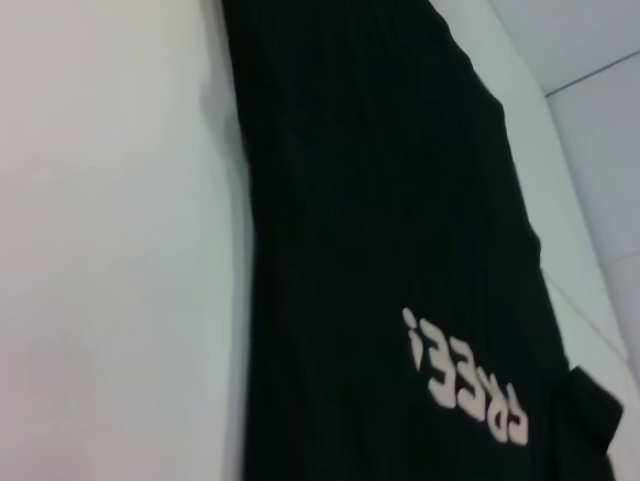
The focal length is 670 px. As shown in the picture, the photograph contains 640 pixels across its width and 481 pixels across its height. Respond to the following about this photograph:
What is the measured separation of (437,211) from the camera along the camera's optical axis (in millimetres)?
522

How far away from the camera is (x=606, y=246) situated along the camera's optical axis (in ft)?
3.735

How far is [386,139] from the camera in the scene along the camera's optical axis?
1.595ft

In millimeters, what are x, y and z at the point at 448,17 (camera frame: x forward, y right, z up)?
(830, 156, 273)

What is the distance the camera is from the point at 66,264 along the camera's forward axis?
0.693 feet

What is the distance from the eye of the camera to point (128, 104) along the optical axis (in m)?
0.266

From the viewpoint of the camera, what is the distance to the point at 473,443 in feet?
1.361

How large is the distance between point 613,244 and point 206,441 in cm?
104.6

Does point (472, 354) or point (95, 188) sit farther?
point (472, 354)

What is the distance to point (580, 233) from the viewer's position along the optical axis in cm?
108.4

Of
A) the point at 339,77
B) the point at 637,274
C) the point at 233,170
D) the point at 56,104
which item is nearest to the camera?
the point at 56,104

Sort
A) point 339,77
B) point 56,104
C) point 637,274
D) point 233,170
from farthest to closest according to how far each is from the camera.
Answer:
point 637,274, point 339,77, point 233,170, point 56,104

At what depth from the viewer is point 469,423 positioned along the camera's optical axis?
420 mm

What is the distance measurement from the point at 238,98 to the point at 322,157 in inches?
2.56

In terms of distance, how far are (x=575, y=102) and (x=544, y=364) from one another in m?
0.819

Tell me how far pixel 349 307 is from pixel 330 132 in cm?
11.9

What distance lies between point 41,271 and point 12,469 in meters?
0.058

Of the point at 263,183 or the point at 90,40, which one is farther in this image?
the point at 263,183

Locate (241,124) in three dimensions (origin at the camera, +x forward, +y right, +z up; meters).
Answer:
(0.333, -0.039, 0.057)

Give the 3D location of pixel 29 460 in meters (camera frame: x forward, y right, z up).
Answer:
(0.178, -0.077, -0.058)

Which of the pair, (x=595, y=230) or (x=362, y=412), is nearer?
(x=362, y=412)

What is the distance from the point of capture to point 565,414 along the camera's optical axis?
58.6 centimetres

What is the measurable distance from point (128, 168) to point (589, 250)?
3.257 ft
